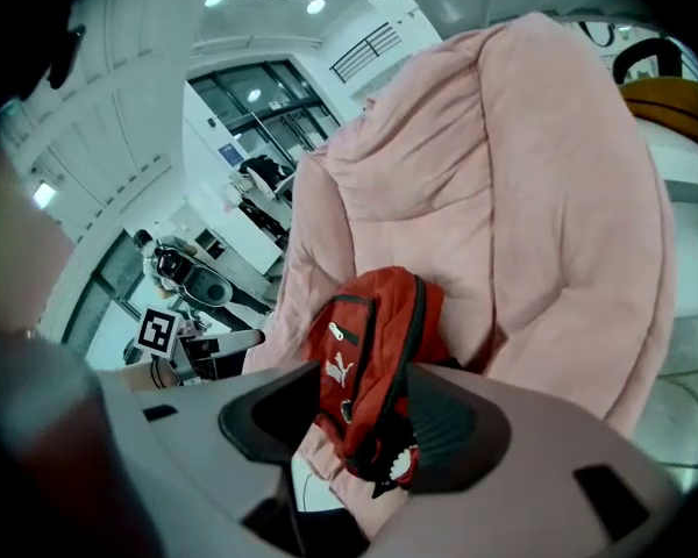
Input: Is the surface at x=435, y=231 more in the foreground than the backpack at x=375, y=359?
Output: no
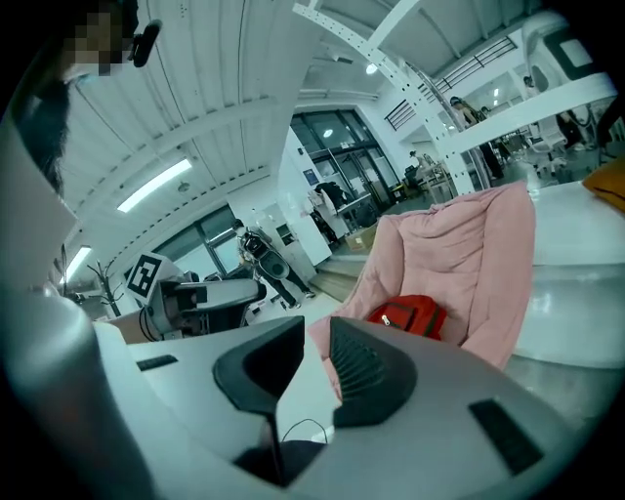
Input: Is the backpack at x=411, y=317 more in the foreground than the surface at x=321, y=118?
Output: yes
